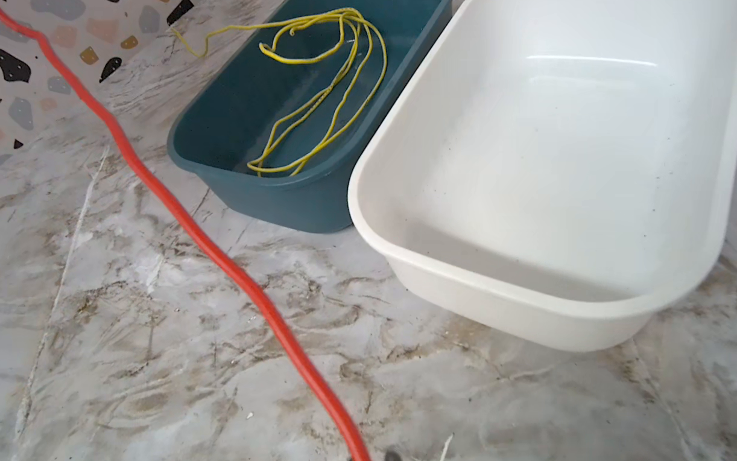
1. Estimate depth: pixel [382, 66].
[A] 39 centimetres
[B] 22 centimetres
A
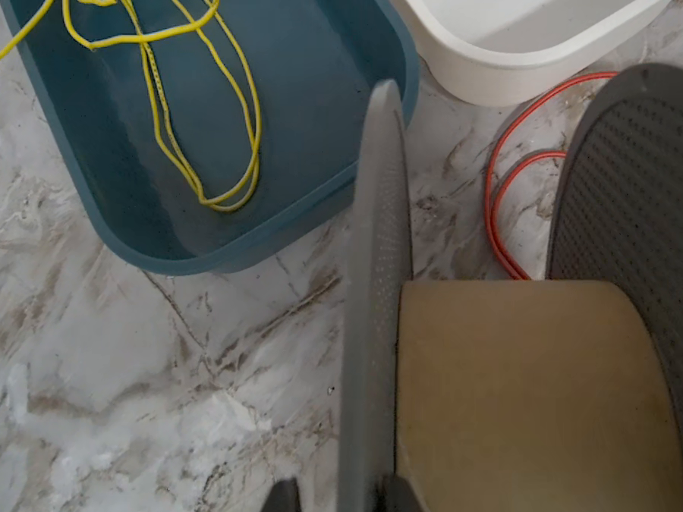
2. Estimate depth: pixel [127, 68].
[A] 31 centimetres
[B] 9 centimetres
[C] 17 centimetres
A
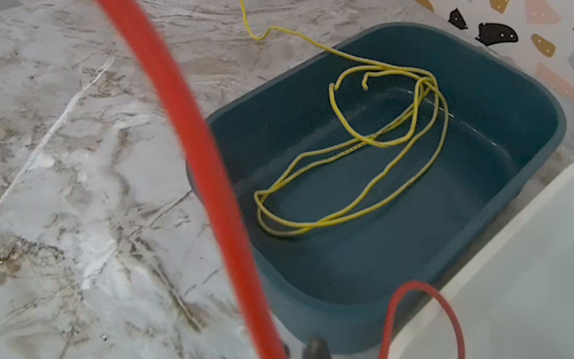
3. Estimate depth: pixel [50, 133].
[A] 40 centimetres
[B] 21 centimetres
A
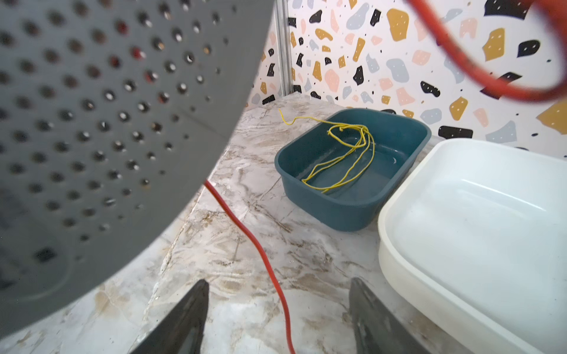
4. Estimate depth: pixel [507, 63].
[A] 31 centimetres
[B] 63 centimetres
A
